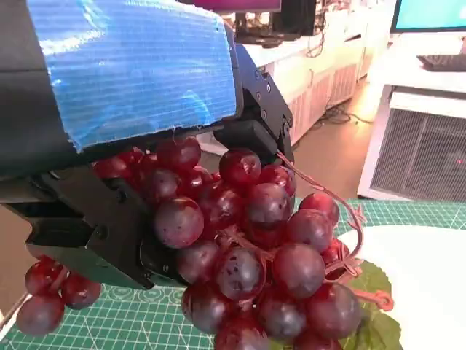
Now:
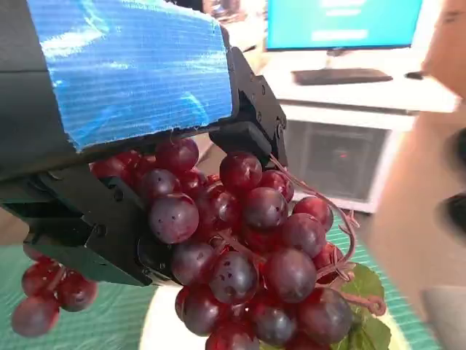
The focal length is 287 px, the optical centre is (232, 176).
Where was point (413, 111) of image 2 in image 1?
out of view
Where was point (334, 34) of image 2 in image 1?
out of view
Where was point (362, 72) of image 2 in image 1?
out of view
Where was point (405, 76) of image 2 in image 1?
out of view
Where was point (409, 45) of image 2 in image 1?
out of view
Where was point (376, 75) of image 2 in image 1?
out of view
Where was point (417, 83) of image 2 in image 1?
out of view
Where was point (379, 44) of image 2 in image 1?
out of view
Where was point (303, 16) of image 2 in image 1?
out of view
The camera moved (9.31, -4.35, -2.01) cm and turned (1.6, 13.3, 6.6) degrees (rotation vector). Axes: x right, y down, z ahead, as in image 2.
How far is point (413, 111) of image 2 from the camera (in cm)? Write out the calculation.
Same point in image 1: out of view, so can't triangulate
Depth by eye ≈ 110.2 cm
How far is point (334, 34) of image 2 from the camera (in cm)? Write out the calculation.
Same point in image 1: out of view, so can't triangulate
Depth by eye ≈ 111.0 cm
